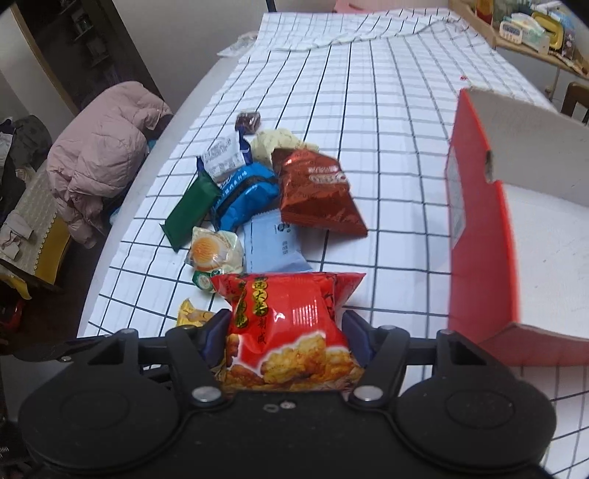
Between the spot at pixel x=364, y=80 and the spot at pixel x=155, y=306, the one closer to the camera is the spot at pixel x=155, y=306.
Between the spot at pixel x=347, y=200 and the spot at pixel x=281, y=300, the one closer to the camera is the spot at pixel x=281, y=300.
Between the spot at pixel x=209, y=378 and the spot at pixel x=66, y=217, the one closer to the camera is the spot at pixel x=209, y=378.
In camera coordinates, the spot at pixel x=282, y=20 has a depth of 62 cm.
